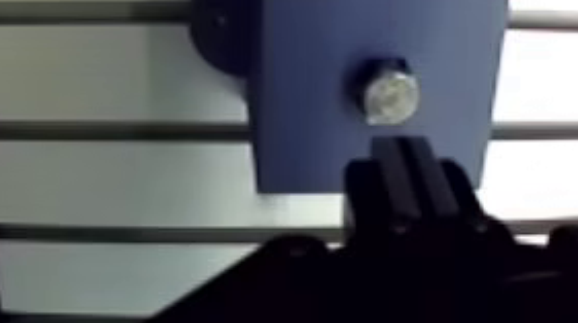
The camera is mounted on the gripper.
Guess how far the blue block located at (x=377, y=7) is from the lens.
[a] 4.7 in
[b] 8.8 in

b

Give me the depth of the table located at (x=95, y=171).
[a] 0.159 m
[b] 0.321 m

b

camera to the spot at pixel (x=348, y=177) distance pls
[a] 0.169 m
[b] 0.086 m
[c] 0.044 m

a

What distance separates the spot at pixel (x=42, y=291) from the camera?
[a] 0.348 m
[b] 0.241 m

a

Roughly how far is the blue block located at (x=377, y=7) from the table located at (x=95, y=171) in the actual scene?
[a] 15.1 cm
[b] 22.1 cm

a

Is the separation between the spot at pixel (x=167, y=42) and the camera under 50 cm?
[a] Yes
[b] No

a

